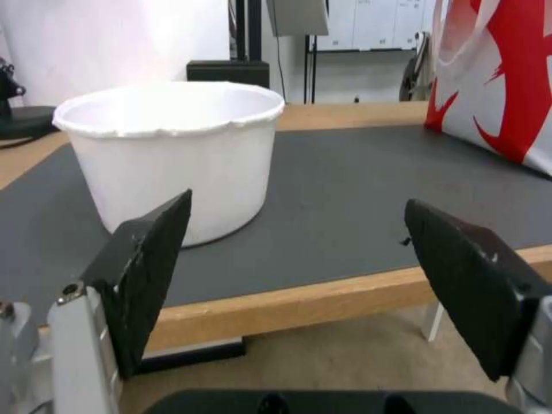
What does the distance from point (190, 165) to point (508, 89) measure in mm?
476

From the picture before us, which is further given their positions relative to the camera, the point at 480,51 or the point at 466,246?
the point at 480,51

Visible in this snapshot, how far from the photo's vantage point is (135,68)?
0.731 meters

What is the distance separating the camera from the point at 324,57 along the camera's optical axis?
2.916 m

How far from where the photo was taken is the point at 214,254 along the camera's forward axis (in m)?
0.265

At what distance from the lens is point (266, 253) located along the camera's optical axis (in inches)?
10.54

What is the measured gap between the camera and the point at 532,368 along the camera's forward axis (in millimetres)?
70

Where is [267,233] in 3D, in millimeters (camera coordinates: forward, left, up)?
(293, 9, -20)

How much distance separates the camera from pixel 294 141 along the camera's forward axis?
1.735ft

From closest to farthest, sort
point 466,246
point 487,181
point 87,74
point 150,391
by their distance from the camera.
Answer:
point 466,246 → point 487,181 → point 87,74 → point 150,391

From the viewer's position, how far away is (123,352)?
7.9 centimetres

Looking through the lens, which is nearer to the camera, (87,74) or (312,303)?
(312,303)

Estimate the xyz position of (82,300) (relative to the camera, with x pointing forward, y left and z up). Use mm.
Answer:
(70, 49, -18)

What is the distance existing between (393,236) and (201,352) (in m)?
1.010

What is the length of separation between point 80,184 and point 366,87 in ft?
10.520

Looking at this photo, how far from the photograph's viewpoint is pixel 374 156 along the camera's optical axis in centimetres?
47.7

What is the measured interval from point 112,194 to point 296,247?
0.563 ft

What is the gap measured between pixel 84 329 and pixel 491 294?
108 mm

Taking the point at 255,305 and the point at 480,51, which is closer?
the point at 255,305

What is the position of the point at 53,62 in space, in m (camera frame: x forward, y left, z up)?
(0.690, 0.552, 0.271)

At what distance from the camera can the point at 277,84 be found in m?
2.875

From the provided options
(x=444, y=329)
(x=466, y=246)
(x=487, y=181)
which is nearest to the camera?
(x=466, y=246)

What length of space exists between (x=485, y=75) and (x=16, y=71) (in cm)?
100.6
